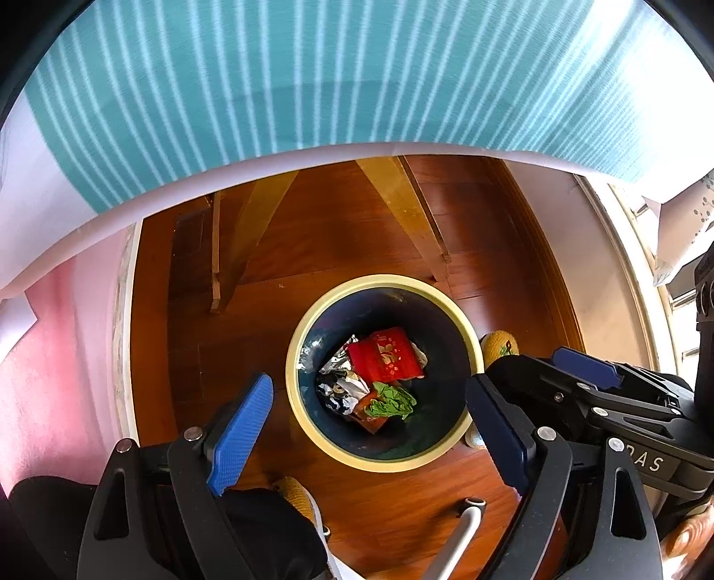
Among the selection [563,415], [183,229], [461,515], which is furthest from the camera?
[183,229]

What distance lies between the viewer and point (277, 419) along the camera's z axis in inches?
19.81

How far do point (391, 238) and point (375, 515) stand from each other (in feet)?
2.12

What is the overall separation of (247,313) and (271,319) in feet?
0.19

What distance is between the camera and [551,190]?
58.3cm

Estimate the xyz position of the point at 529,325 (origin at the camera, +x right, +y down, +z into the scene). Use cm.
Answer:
(43.3, 5.2, 64.5)

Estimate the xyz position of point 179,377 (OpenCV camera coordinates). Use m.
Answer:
(-0.422, 0.160, 0.491)

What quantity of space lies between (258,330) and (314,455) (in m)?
0.29

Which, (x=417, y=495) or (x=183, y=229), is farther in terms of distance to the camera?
(x=183, y=229)

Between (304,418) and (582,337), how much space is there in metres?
0.70

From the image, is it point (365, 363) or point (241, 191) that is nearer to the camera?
point (365, 363)

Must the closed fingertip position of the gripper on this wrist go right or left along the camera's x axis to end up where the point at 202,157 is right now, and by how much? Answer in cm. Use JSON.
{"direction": "left", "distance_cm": 3.6}

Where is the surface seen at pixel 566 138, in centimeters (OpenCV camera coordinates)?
(6.6, -5.6, 6.0)

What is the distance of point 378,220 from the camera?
66.9cm

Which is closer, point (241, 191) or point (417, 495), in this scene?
point (417, 495)

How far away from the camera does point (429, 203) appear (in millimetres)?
710

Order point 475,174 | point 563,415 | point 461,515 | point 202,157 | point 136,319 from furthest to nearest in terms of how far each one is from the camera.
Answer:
1. point 475,174
2. point 461,515
3. point 136,319
4. point 563,415
5. point 202,157

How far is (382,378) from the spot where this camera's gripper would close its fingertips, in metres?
0.33

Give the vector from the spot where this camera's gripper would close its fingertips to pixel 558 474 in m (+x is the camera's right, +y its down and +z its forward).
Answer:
(0.049, 0.009, -0.083)

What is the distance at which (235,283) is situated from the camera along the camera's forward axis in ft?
1.41

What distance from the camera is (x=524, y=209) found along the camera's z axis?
0.68 metres

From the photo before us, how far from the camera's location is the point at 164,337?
0.36 meters

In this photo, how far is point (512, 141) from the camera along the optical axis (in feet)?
0.20

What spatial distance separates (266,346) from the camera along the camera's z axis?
0.54m

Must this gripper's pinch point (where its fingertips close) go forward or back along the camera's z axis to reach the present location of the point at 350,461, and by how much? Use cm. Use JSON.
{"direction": "forward", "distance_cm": 14.5}

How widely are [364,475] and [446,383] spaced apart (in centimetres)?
28.6

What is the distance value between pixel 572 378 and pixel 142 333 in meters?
0.45
